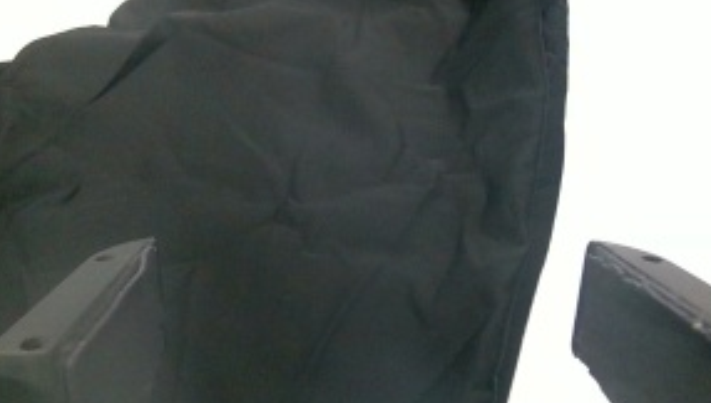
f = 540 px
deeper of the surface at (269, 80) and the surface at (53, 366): the surface at (269, 80)
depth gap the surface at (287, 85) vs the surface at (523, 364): 2.5 in
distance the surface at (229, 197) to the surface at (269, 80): 2.2 in
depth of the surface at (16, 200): 6.6 in
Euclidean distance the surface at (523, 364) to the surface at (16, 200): 6.3 in
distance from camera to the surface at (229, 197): 6.7 in
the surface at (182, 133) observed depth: 7.3 in
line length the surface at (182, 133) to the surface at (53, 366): 5.4 in
